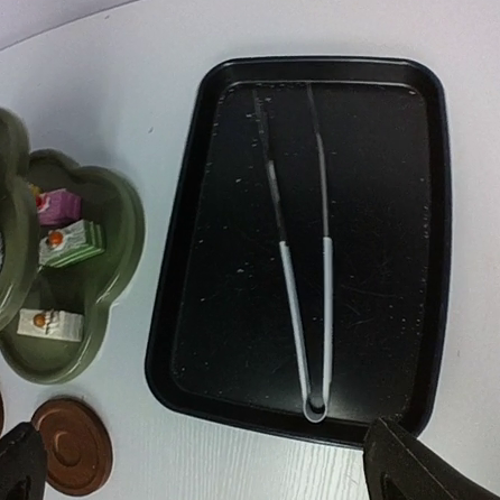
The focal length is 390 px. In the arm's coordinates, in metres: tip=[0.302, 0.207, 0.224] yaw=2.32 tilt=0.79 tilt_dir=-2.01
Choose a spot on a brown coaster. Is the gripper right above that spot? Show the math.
Brown coaster: pixel (74, 434)
Spot straight below the gripper: (299, 382)
Error right in the picture ≈ -0.228 m
Error up in the picture ≈ -0.063 m
Picture right, in the arm's axes = (cos(yaw), sin(yaw)) = (cos(2.32), sin(2.32)) = (-0.681, 0.732)
Picture up, in the arm's axes = (-sin(yaw), cos(yaw)) = (-0.732, -0.681)
Move = error right × picture right + error up × picture up = -0.228 × (-0.681, 0.732) + (-0.063) × (-0.732, -0.681) = (0.201, -0.124) m
New position = tip + move = (0.302, 0.207) + (0.201, -0.124) = (0.503, 0.083) m
Length of the move = √(0.201² + (-0.124)²) = 0.236 m
Lined up (within 0.02 m)? 0.236 ≥ 0.02, so no
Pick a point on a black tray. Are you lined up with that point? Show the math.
Black tray: pixel (221, 361)
Spot straight below the gripper: (299, 382)
Error right in the picture ≈ -0.069 m
Error up in the picture ≈ 0.018 m
Picture right, in the arm's axes = (cos(yaw), sin(yaw)) = (cos(2.32), sin(2.32)) = (-0.681, 0.732)
Picture up, in the arm's axes = (-sin(yaw), cos(yaw)) = (-0.732, -0.681)
Move = error right × picture right + error up × picture up = -0.069 × (-0.681, 0.732) + 0.018 × (-0.732, -0.681) = (0.034, -0.063) m
New position = tip + move = (0.302, 0.207) + (0.034, -0.063) = (0.336, 0.144) m
Length of the move = √(0.034² + (-0.063)²) = 0.072 m
Lined up (within 0.02 m)? 0.072 ≥ 0.02, so no
